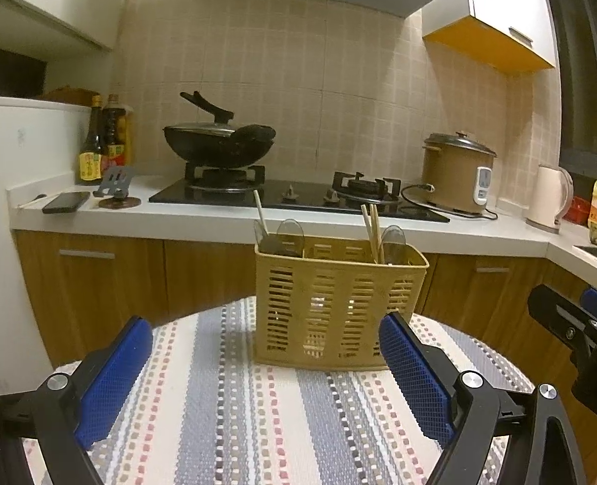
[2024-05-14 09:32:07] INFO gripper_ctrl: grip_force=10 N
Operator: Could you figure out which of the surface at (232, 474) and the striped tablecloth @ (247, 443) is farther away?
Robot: the striped tablecloth @ (247, 443)
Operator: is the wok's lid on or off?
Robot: on
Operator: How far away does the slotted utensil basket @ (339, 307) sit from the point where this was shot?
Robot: ~31.6 cm
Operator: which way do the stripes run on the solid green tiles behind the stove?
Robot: The tiles are beige, not green, and have no stripes.
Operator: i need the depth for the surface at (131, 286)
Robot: ~56.2 cm
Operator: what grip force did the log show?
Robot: The log shows a grip force of 10 N.
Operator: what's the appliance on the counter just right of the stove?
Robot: a rice cooker
